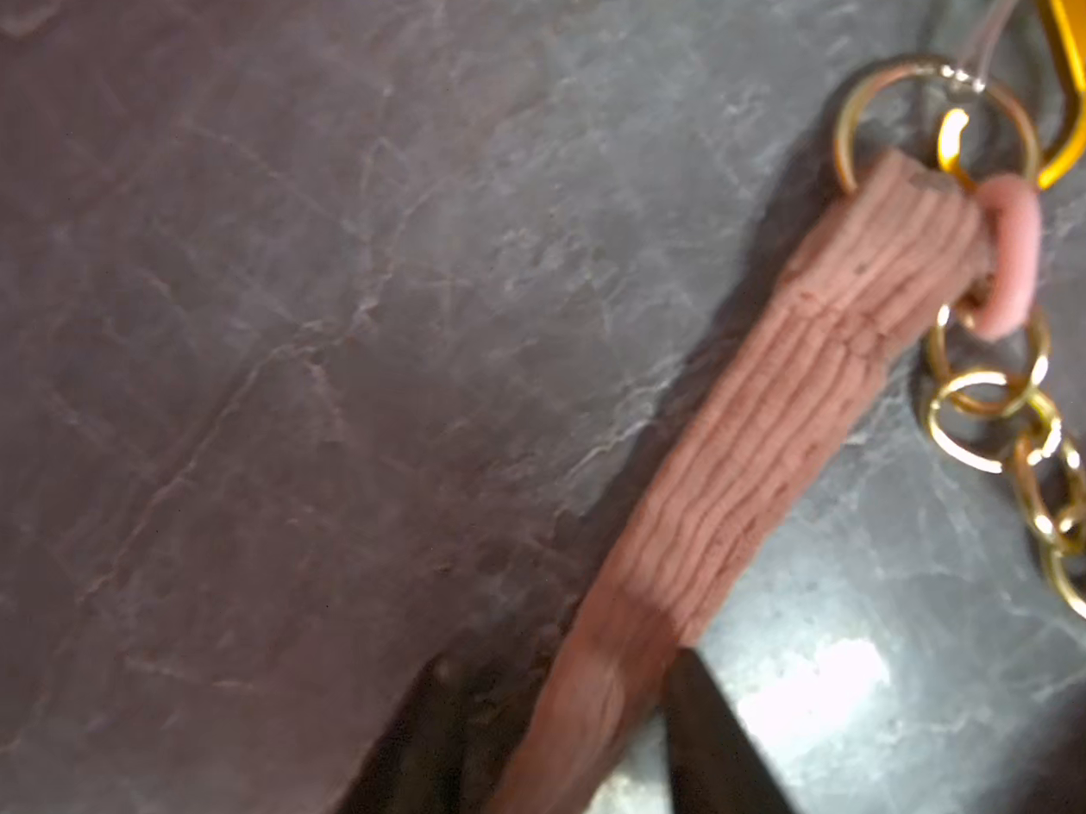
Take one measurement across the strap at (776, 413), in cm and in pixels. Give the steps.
Actual size ≈ 11.6 cm
Edge pixels: (491, 799), (950, 180)
Size in the image = √((950 - 491)² + (799 - 180)²) = 771 px
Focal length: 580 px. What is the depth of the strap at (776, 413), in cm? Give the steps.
Distance = focal length × actual size / size in the image = 580 × 11.6 / 771 = 8.7 cm
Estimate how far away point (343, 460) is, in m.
0.10
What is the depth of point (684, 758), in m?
0.08
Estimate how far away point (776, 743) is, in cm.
10.0
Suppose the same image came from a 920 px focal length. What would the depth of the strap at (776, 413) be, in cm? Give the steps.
Distance = focal length × actual size / size in the image = 920 × 11.6 / 771 = 13.8 cm
